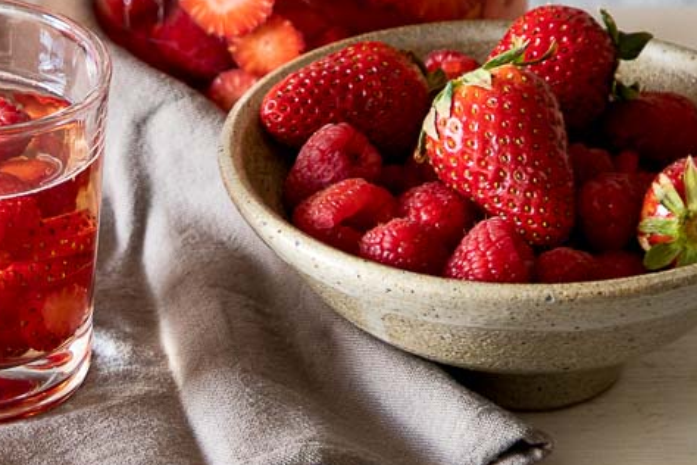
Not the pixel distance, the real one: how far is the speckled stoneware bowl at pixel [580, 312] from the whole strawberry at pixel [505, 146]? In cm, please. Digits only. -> 4.7
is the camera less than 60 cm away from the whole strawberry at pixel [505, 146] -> No
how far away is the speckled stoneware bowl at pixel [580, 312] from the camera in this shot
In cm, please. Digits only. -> 102.8
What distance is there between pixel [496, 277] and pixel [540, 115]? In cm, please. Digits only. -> 4.3
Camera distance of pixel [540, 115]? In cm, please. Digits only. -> 104.1
